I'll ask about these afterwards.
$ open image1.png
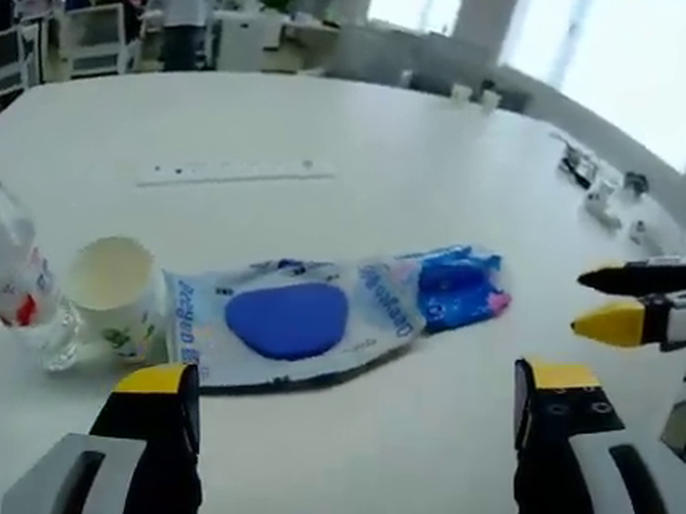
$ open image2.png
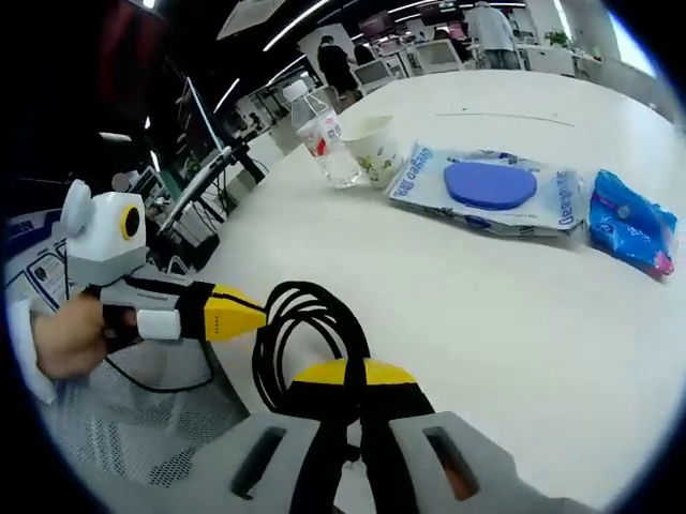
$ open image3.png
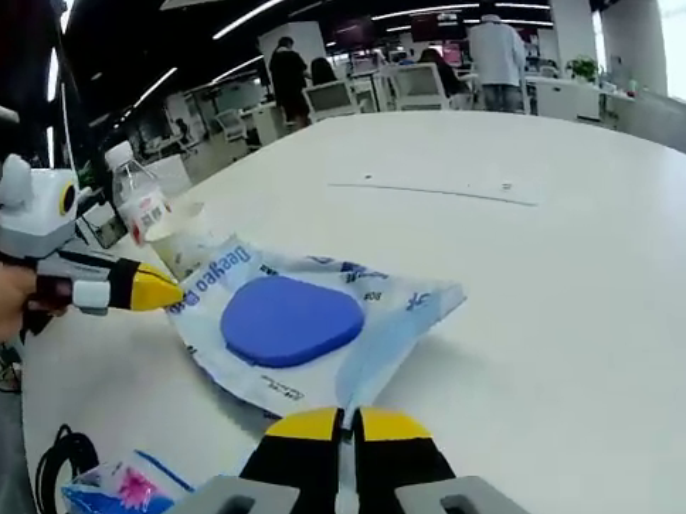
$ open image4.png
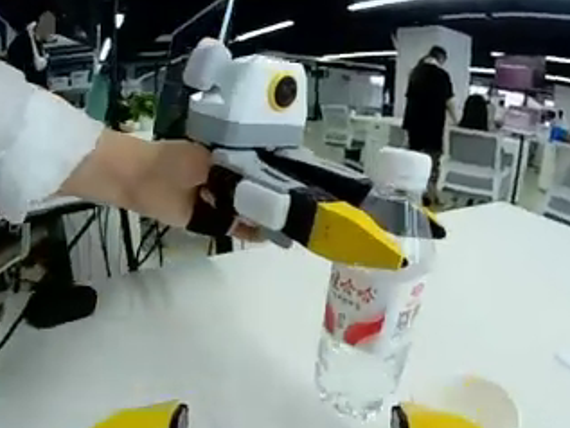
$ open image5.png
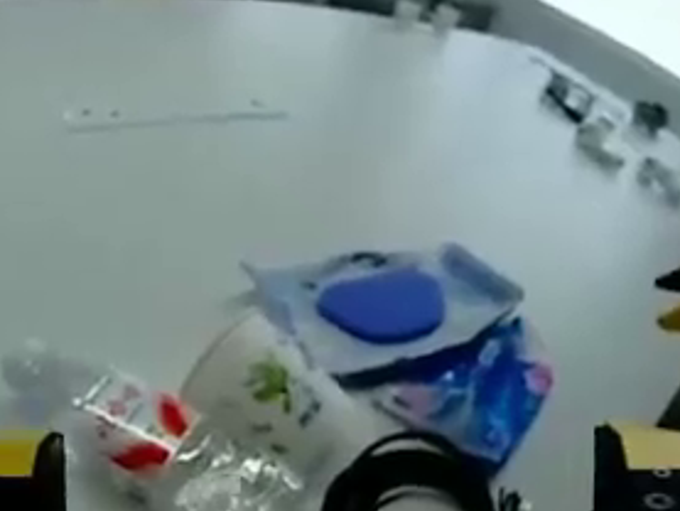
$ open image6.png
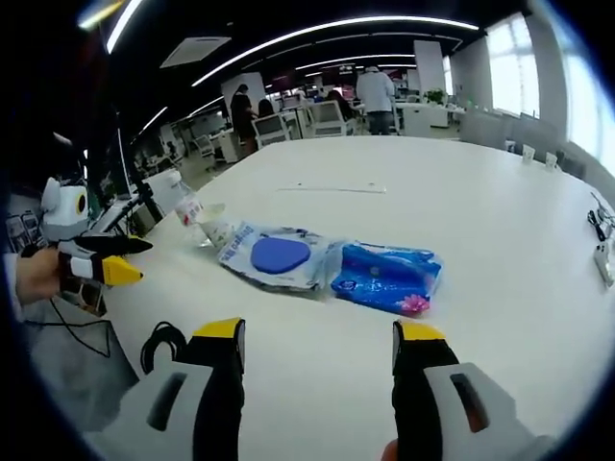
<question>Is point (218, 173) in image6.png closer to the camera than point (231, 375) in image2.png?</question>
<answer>No</answer>
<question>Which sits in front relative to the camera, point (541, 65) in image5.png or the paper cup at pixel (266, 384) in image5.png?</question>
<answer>The paper cup at pixel (266, 384) in image5.png</answer>
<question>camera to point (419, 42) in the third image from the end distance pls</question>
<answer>Around 5.16 meters</answer>
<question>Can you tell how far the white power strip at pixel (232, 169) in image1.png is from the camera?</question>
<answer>Around 0.46 meters</answer>
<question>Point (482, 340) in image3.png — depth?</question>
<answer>Around 0.17 meters</answer>
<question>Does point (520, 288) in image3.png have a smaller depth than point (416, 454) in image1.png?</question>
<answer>Yes</answer>
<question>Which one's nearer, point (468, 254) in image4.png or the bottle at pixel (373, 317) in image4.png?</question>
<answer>The bottle at pixel (373, 317) in image4.png</answer>
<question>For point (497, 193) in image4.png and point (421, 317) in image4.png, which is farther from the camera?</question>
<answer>Point (497, 193) in image4.png</answer>
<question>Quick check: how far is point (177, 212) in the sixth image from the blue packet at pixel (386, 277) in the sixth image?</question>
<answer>Around 0.41 meters</answer>
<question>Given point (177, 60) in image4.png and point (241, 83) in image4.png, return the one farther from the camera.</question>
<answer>Point (177, 60) in image4.png</answer>
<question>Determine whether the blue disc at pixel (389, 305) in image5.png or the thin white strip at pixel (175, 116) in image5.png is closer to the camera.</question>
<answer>The blue disc</answer>
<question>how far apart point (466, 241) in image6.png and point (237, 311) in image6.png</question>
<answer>Around 0.38 meters</answer>
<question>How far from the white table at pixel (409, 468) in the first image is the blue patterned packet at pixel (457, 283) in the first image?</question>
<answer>Around 0.21 meters</answer>
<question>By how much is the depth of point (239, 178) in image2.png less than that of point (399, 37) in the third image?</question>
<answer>1.85 meters</answer>
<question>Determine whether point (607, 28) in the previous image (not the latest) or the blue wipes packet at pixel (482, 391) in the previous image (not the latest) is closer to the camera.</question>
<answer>The blue wipes packet at pixel (482, 391) in the previous image (not the latest)</answer>
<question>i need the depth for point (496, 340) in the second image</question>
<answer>Around 0.13 meters</answer>
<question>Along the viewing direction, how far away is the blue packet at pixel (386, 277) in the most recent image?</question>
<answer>Around 0.25 meters</answer>
